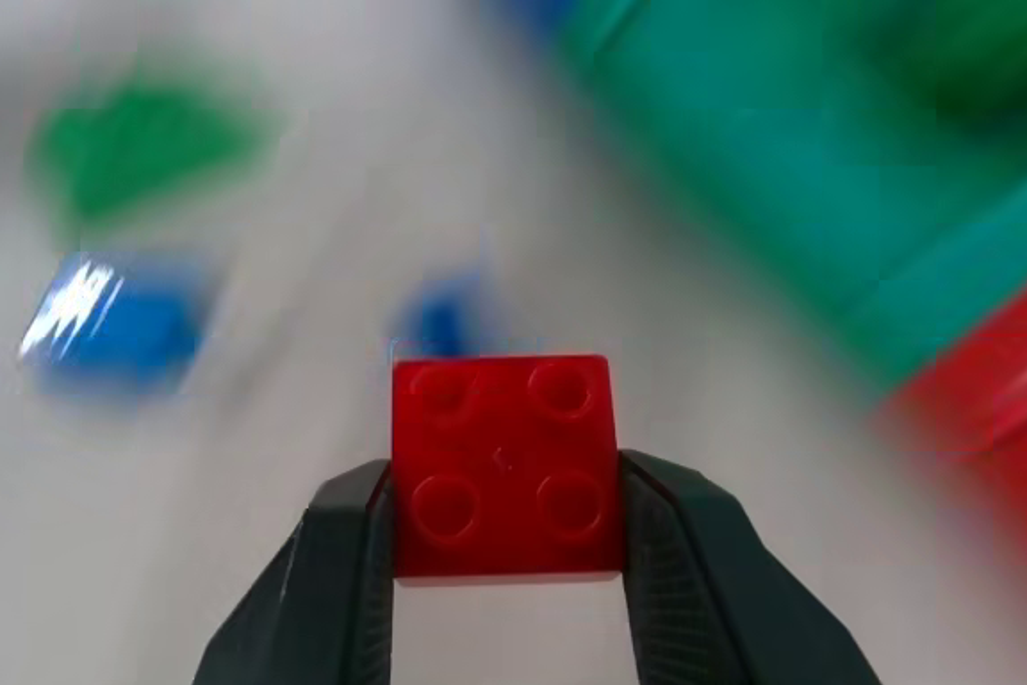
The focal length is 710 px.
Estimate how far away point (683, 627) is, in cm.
6.9
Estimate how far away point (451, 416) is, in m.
0.094
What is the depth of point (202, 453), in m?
0.149
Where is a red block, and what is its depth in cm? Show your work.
Position in the image: (501, 468)
Edges: (392, 469), (617, 464)
Apparent size = sqrt((617 - 392)^2 + (469 - 464)^2) = 225 px
True size: about 2.9 cm
Depth = focal length * true size / apparent size = 710 * 2.9 / 225 = 9.2 cm
